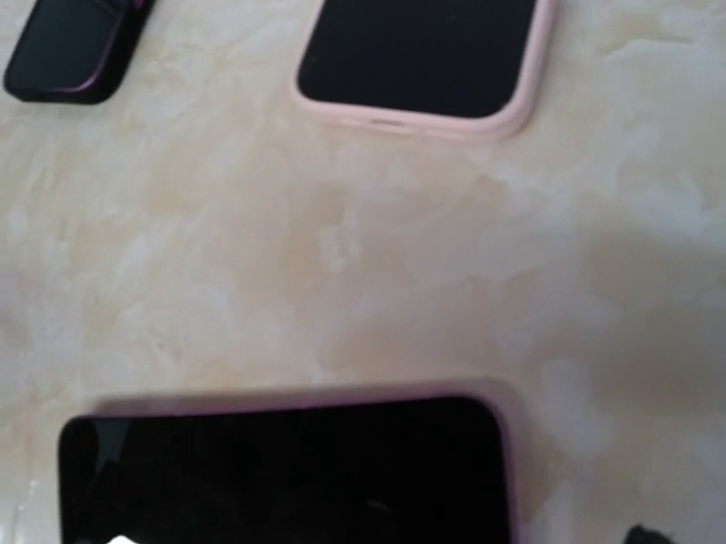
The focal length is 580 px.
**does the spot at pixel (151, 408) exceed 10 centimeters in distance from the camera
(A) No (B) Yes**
B

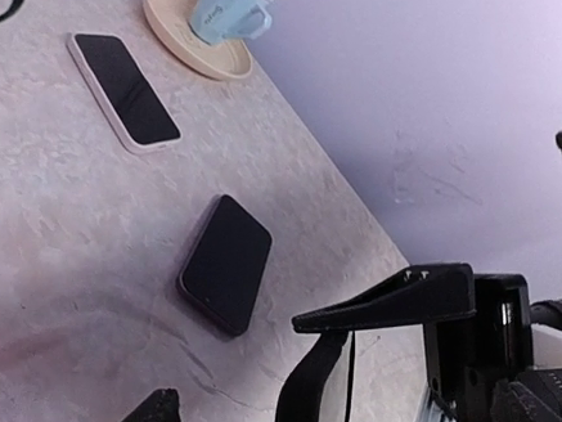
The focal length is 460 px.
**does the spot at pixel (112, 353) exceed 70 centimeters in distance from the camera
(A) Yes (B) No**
B

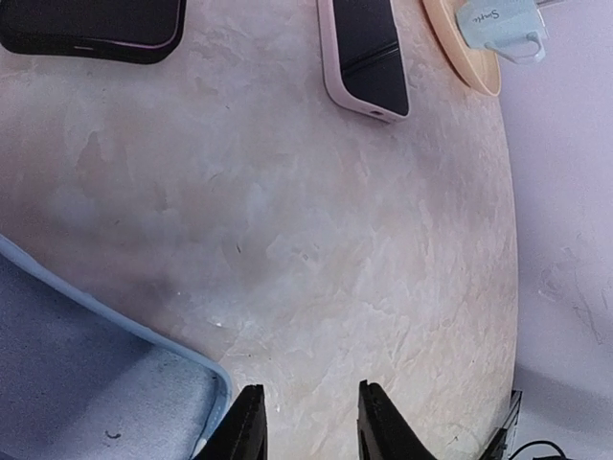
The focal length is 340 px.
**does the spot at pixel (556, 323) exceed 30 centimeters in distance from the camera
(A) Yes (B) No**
A

